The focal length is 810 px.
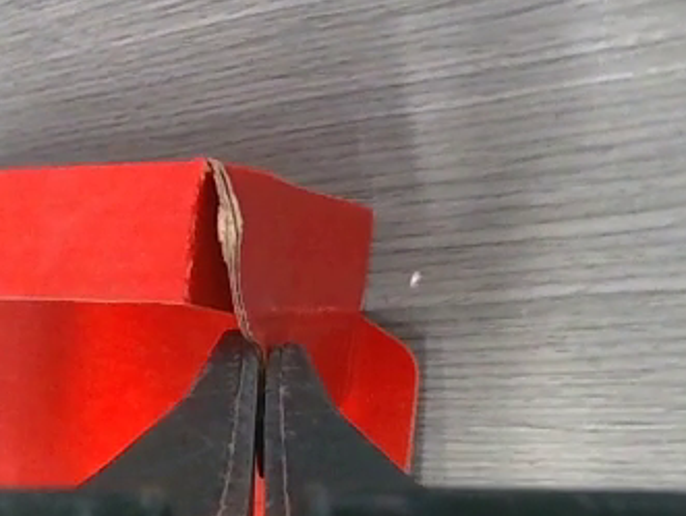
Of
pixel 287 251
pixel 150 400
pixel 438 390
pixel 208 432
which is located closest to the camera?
pixel 208 432

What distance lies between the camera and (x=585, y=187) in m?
0.18

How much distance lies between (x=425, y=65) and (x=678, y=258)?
0.224 ft

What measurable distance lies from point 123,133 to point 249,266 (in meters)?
0.10

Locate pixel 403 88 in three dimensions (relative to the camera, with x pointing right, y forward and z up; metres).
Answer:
(0.014, 0.189, 0.039)

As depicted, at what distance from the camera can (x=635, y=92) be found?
0.565 ft

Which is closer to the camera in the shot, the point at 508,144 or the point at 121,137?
the point at 508,144

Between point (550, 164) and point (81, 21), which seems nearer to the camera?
point (550, 164)

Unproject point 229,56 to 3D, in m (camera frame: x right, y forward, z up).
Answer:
(-0.029, 0.202, 0.050)

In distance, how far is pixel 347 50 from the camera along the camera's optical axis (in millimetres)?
191

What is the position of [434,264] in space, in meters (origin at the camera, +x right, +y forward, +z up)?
(0.021, 0.193, -0.001)

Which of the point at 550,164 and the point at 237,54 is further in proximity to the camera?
the point at 237,54

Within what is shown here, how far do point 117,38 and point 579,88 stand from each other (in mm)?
118

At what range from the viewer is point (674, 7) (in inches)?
6.57

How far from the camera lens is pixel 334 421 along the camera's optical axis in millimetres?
102

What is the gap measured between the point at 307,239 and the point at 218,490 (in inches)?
3.21

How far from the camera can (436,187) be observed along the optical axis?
19.0 centimetres

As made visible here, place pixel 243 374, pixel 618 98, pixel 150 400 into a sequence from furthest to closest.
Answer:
pixel 150 400 → pixel 618 98 → pixel 243 374

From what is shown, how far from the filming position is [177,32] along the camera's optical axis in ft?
0.68

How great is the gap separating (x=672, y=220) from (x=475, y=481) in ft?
0.25

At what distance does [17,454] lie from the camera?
0.777 ft

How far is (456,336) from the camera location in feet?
0.64

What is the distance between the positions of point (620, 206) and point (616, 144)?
0.01m
